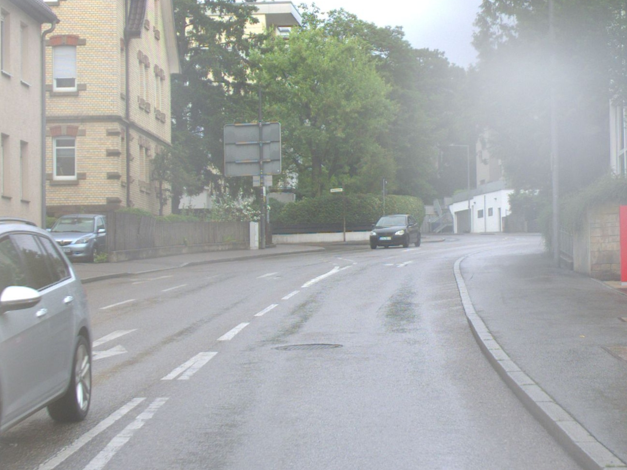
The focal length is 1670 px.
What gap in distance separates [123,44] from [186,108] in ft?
70.6

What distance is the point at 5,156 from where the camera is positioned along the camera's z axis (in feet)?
129

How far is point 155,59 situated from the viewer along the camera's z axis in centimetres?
6050

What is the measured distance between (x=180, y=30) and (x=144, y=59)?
27.8ft

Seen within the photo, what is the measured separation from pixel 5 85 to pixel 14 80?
0.81 m

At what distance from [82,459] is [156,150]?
5135 centimetres

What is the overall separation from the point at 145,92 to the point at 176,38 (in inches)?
286

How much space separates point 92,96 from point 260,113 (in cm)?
1640

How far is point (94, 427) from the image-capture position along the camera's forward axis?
1185cm

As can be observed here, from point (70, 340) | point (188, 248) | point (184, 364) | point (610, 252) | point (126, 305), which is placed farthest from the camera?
point (188, 248)

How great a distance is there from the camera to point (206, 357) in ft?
57.0

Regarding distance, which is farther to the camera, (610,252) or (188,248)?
(188,248)

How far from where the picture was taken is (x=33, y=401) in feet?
33.7

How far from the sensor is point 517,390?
538 inches

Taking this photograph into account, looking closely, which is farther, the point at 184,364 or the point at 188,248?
the point at 188,248

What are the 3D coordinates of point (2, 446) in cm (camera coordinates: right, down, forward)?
(-175, 119, 945)

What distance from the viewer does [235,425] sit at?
461 inches

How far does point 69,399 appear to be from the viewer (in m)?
11.3

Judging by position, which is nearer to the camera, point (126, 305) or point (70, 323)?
point (70, 323)

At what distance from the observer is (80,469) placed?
9975mm

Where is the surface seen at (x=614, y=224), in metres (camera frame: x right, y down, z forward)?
(5.71, -0.20, 31.60)

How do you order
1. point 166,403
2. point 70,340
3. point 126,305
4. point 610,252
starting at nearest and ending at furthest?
point 70,340, point 166,403, point 126,305, point 610,252

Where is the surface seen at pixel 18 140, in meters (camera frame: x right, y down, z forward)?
(-7.25, -2.30, 41.10)
